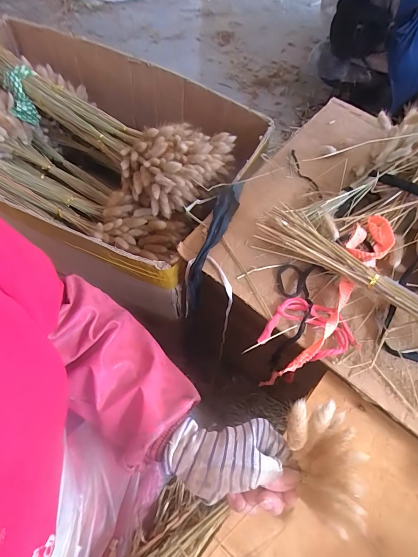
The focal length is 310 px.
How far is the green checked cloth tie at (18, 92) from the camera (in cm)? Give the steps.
Endpoints: (20, 64), (27, 123)
Actual span: about 13.1 cm
Span in pixels = sqrt((27 - 20)^2 + (123 - 64)^2) = 59 px
Distance from the camera = focal length * actual span / span in pixels = 310 * 13.1 / 59 = 68.8 cm
